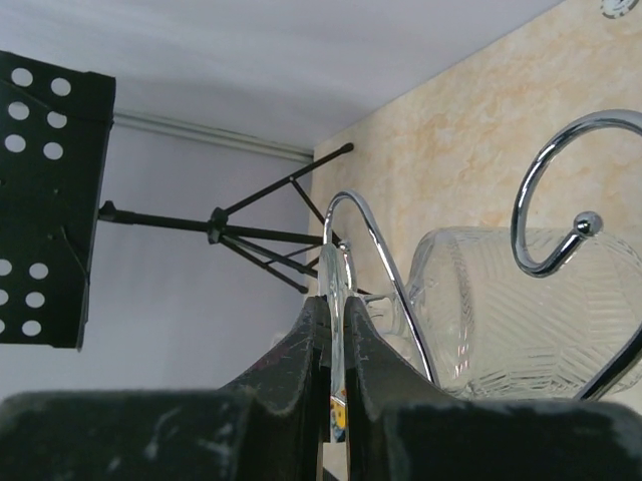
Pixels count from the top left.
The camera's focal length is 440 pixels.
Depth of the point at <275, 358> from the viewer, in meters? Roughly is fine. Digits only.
0.09
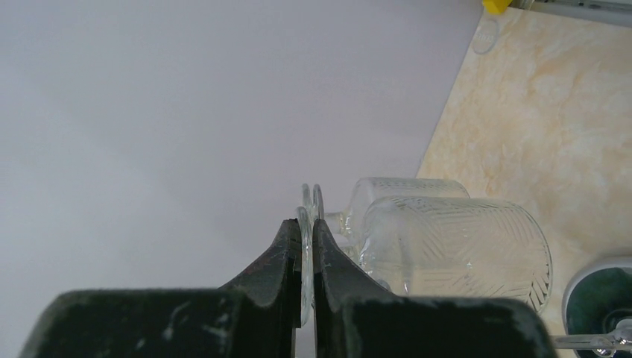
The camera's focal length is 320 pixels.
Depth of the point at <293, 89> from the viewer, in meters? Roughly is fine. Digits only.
0.53
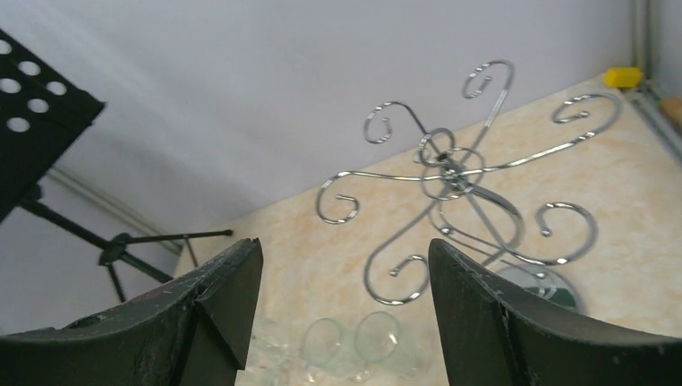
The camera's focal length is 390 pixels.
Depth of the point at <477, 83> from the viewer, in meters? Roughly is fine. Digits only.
0.73
